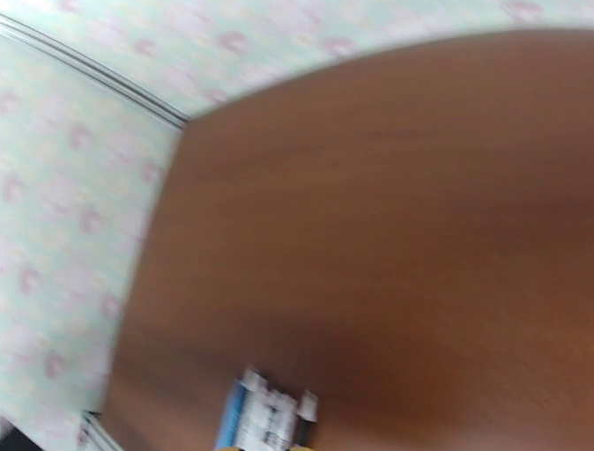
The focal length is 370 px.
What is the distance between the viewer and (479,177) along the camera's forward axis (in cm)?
34.0

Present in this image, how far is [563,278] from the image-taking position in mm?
253

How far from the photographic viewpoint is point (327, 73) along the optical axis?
556 mm

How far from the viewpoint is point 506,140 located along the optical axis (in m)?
0.33

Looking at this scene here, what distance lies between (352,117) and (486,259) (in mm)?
267

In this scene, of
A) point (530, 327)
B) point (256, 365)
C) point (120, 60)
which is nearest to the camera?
point (530, 327)

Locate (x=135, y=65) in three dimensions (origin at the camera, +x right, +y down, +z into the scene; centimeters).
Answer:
(-33.6, -35.4, 68.4)

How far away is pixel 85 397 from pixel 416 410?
0.71 metres

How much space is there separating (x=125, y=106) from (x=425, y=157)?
0.68m

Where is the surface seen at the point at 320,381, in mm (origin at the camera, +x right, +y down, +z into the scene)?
(26, 161, 363)

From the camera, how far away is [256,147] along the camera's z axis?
59.3 centimetres

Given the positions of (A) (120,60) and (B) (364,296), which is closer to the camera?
(B) (364,296)

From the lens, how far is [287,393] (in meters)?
0.38

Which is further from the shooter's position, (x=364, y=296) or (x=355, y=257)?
(x=355, y=257)

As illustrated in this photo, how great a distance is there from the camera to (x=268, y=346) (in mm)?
423

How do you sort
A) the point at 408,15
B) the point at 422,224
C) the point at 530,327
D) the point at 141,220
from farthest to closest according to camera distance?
1. the point at 141,220
2. the point at 408,15
3. the point at 422,224
4. the point at 530,327

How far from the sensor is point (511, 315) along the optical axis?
0.27m

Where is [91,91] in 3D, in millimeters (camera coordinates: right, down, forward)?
(-449, -316, 693)

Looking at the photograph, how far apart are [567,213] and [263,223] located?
38.2 cm

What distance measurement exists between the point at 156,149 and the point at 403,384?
748 millimetres

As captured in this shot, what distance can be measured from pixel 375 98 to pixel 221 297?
1.136 ft

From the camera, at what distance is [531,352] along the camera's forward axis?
9.80 inches

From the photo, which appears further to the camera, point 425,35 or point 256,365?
point 425,35
